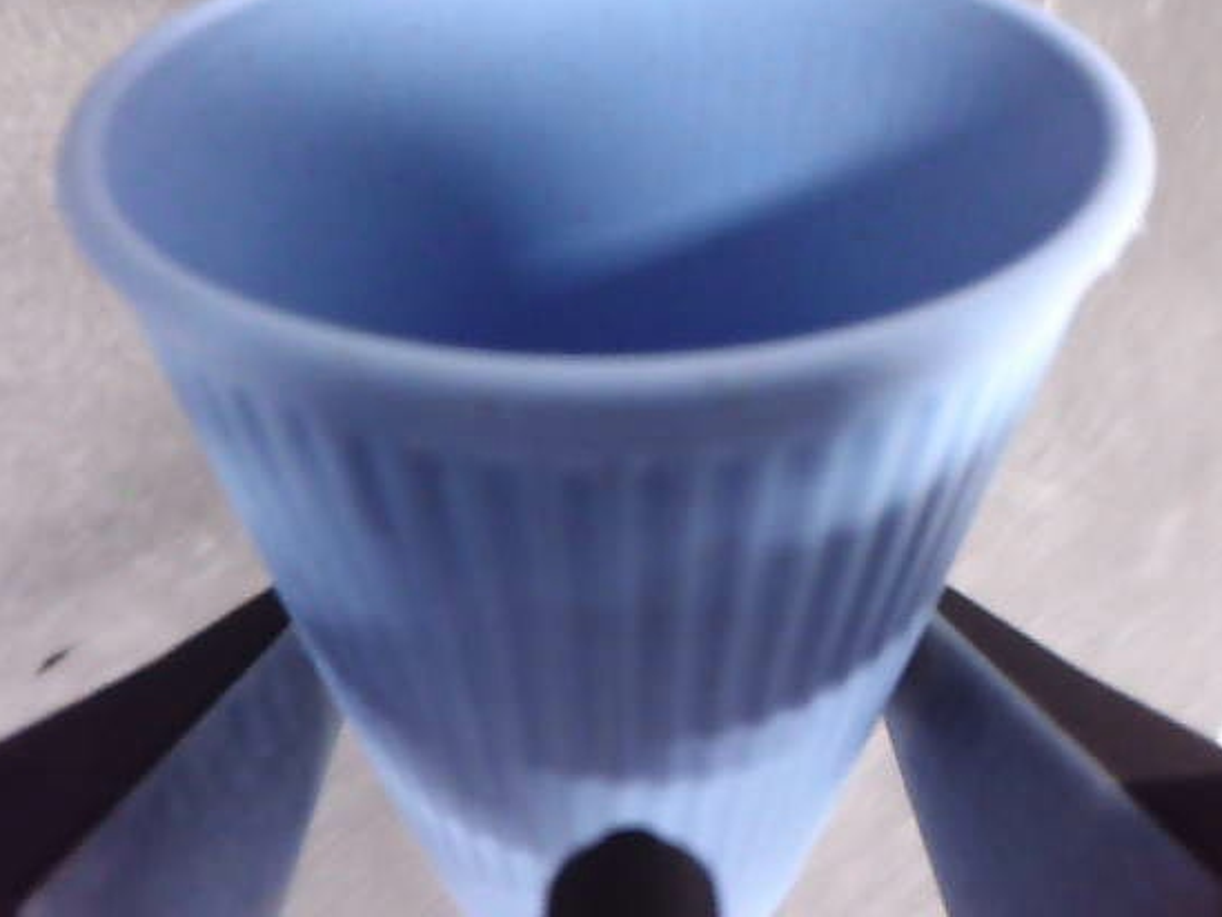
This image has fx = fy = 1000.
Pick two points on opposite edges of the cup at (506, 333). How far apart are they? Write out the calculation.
Real size ≈ 7.4 cm
Edge pixels: (79, 108), (946, 565)
Apparent size = √((946 - 79)² + (565 - 108)²) = 980 px
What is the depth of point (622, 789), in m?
0.08
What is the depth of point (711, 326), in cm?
13.1
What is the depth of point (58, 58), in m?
0.18
